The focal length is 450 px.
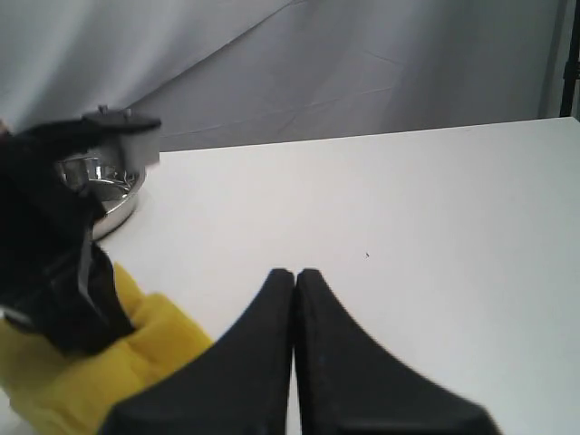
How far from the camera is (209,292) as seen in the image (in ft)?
1.316

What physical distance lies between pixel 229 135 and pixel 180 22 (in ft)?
0.769

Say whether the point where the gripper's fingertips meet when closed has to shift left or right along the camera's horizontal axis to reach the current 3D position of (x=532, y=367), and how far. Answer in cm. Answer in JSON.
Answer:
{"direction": "right", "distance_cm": 15.8}

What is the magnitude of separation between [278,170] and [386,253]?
231 mm

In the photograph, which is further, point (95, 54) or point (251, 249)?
point (95, 54)

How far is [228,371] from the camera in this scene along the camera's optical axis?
2.68 inches

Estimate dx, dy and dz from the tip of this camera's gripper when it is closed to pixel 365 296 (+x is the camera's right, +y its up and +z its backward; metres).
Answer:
(0.062, -0.048, -0.252)

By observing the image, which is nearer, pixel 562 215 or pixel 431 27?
pixel 562 215

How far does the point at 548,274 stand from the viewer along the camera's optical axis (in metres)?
0.371

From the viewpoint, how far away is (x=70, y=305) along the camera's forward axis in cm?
22.7

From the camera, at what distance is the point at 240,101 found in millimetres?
902

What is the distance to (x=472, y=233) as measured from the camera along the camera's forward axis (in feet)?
1.413

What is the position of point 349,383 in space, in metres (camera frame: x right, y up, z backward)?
(0.009, -0.026, -0.064)

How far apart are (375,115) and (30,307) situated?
782 millimetres

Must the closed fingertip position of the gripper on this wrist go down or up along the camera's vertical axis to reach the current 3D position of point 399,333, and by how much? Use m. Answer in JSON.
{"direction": "down", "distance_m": 0.067}

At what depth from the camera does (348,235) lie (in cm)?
45.2

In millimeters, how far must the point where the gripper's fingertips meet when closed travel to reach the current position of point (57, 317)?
159

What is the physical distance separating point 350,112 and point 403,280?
577 millimetres

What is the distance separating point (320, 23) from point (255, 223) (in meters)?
0.493

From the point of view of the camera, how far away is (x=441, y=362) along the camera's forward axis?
1.012 ft

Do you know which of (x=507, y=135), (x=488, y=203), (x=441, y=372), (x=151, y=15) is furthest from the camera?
(x=151, y=15)

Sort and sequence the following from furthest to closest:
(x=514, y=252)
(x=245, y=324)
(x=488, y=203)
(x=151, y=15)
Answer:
1. (x=151, y=15)
2. (x=488, y=203)
3. (x=514, y=252)
4. (x=245, y=324)

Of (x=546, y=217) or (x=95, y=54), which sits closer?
(x=546, y=217)

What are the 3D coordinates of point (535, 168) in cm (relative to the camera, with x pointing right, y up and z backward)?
(28.7, 3.6, -52.6)

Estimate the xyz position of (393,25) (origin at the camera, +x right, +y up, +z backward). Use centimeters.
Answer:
(19.0, 31.5, -81.9)

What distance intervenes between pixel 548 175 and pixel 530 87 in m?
0.414

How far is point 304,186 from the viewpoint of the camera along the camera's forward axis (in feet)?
1.826
